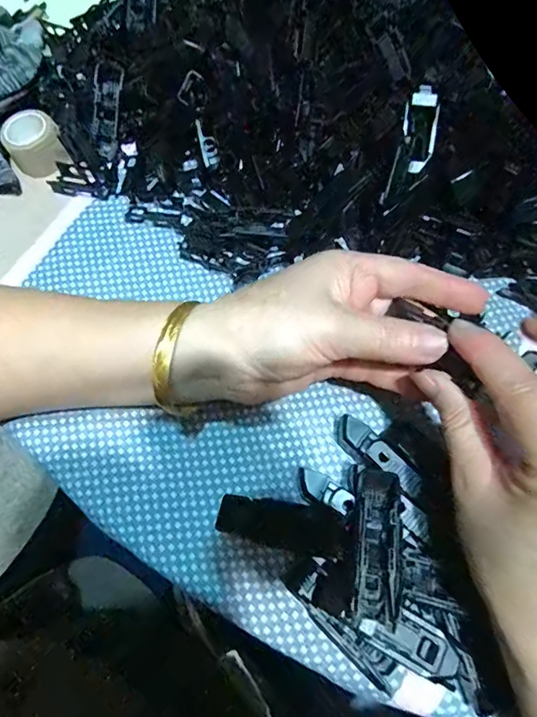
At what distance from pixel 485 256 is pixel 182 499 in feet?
0.75

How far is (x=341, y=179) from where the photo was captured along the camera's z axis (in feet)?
0.94

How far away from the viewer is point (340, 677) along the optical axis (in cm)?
21.8

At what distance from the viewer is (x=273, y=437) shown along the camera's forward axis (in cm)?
25.8

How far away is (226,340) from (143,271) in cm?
14.0

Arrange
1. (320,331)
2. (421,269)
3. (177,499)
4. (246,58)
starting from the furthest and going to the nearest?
(246,58) → (177,499) → (421,269) → (320,331)

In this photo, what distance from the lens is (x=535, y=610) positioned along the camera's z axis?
15.8 cm

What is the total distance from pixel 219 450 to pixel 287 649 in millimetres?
103

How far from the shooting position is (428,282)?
213 mm

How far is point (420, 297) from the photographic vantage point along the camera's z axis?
0.707ft

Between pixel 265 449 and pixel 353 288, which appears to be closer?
pixel 353 288

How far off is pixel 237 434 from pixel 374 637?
0.12 meters

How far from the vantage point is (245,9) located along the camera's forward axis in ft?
0.95

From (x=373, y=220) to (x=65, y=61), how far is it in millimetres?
267

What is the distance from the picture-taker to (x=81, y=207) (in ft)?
1.03

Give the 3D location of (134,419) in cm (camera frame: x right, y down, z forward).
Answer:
(-7.8, 3.5, 26.1)

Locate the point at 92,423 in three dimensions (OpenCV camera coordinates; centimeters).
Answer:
(-10.1, 3.8, 26.0)

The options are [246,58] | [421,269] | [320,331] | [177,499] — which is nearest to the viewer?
[320,331]

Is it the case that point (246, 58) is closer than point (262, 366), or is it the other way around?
point (262, 366)

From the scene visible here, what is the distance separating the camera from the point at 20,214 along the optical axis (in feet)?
1.04

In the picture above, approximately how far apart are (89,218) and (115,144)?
0.205 feet

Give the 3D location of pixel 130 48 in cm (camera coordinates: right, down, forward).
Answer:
(-9.2, -20.5, 29.9)

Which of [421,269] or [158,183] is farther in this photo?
[158,183]
